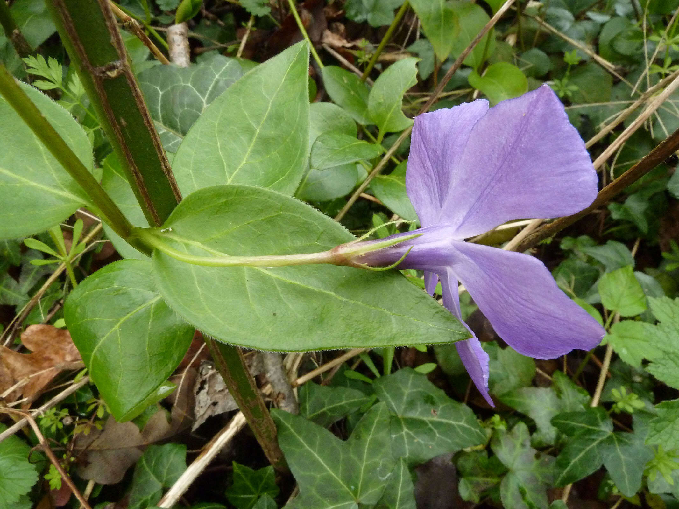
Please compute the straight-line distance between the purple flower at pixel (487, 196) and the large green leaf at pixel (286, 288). 0.033 meters.
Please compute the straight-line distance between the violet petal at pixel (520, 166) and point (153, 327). 0.072 meters.
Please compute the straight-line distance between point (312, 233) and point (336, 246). 0.004 meters.
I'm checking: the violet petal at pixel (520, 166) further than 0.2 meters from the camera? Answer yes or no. No.
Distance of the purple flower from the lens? 0.094 meters.
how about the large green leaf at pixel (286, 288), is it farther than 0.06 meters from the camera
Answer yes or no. Yes.
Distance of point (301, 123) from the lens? 0.120 meters.
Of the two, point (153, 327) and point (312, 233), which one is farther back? Point (153, 327).
